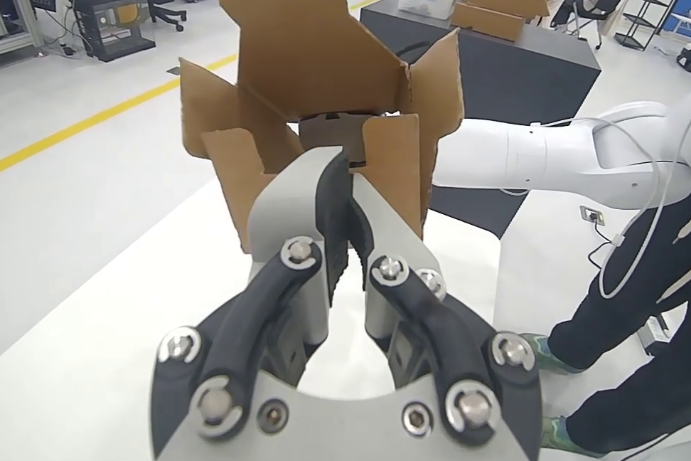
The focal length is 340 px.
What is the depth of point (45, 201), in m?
1.453
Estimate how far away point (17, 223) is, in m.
1.348
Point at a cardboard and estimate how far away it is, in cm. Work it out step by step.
Position in the image: (471, 18)
Endpoints: (453, 12), (521, 30)
Size in pixels = √((521 - 453)² + (30 - 12)²) = 70 px
Real size ≈ 21.2 cm
Distance from the camera = focal length · real size / size in pixels = 340 · 21.2 / 70 = 103.0 cm
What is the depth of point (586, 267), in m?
1.548
